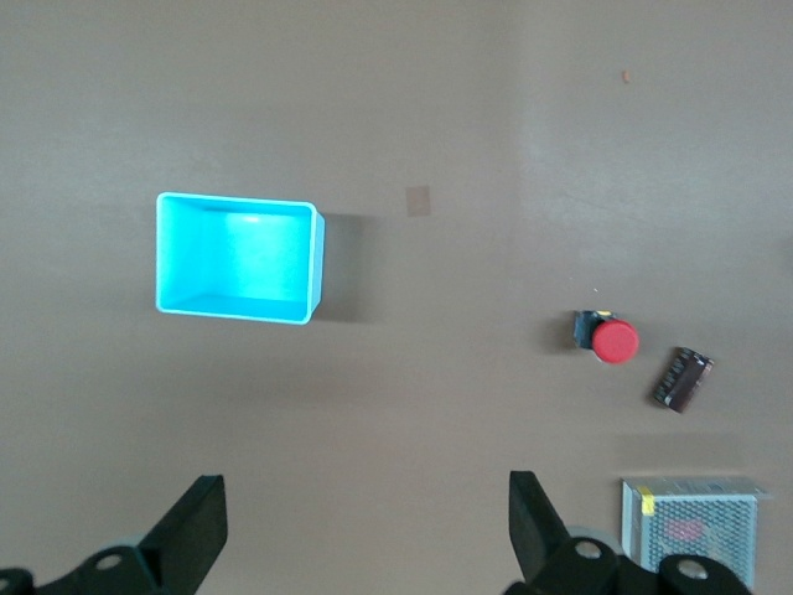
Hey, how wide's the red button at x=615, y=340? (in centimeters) Around 3.9 cm.
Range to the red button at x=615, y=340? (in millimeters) Around 411 mm.
